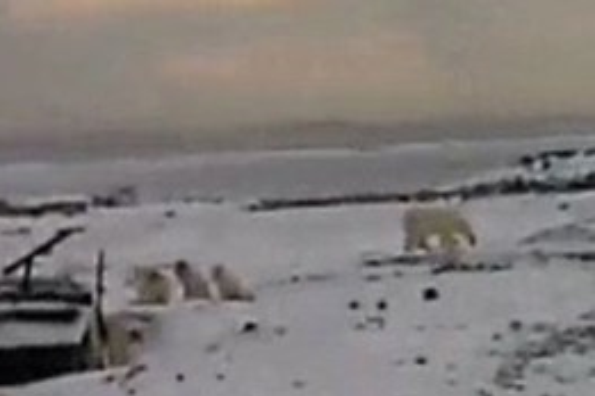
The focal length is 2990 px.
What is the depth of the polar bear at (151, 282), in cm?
2165.6
